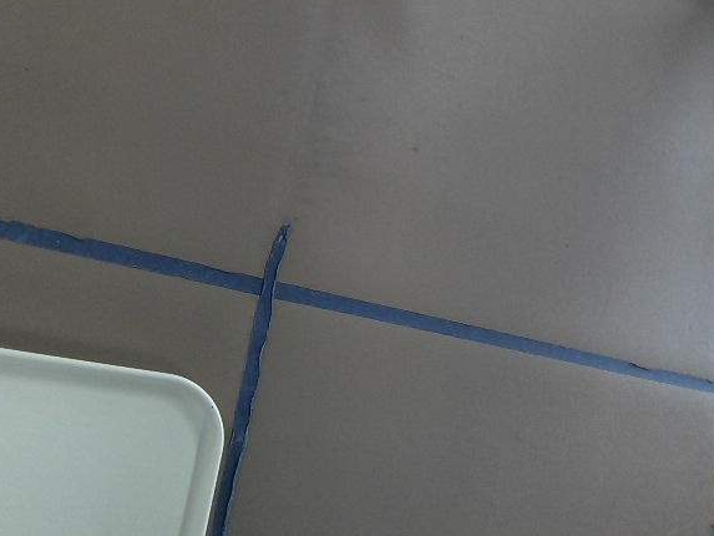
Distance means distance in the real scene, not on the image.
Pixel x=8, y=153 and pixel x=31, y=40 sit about 6.1 cm from each other.
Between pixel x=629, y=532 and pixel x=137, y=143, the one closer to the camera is pixel x=137, y=143.
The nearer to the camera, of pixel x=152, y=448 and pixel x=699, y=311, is pixel x=152, y=448.
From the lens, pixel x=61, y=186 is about 29.4 cm away.
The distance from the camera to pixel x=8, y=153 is 28.6 cm.
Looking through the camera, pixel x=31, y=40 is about 29.6 cm away.
